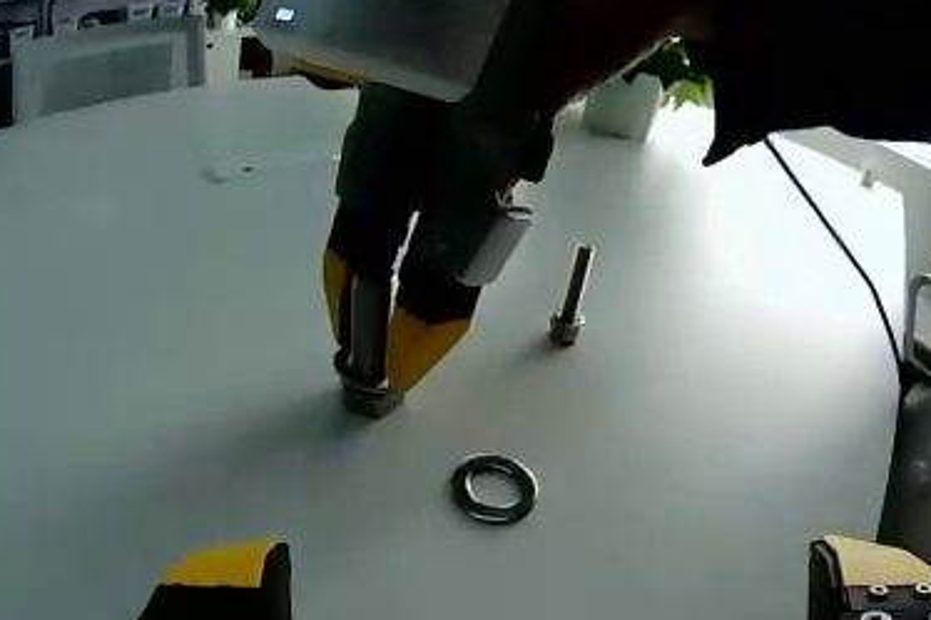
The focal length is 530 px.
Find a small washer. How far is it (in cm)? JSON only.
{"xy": [496, 464], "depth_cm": 22.3}
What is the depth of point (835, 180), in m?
1.140
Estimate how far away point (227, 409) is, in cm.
21.3
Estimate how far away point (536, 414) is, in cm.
26.0
